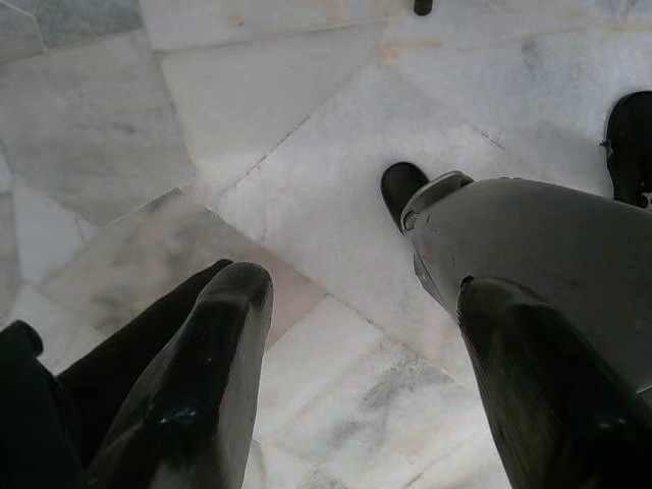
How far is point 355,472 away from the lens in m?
0.723

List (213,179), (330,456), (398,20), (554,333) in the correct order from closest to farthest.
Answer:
(554,333) → (398,20) → (213,179) → (330,456)

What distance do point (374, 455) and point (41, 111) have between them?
2.588 feet

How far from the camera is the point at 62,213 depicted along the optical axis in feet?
2.253

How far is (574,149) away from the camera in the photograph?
0.583 m

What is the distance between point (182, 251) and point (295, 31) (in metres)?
0.378

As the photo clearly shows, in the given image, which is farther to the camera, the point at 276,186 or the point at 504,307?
the point at 276,186

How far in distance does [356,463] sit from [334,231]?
40.9 centimetres

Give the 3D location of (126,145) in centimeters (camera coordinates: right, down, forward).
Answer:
(-32.3, -15.4, 65.2)

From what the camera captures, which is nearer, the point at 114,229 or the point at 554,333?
the point at 554,333

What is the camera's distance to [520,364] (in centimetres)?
7.1

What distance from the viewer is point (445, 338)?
25.61 inches

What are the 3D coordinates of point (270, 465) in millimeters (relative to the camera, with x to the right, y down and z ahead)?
(-110, 397, 740)

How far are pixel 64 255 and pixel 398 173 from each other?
1.878 feet

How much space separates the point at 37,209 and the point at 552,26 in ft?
2.735

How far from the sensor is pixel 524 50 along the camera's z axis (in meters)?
0.565

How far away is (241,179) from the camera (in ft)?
2.103

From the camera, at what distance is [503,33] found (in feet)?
1.847

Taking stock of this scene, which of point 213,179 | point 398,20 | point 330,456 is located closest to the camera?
point 398,20

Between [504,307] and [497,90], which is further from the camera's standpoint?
[497,90]

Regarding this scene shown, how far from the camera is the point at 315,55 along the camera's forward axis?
1.947 feet

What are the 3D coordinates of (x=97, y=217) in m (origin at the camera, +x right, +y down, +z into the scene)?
(-0.387, -0.042, 0.681)

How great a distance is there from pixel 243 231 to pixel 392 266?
9.40 inches
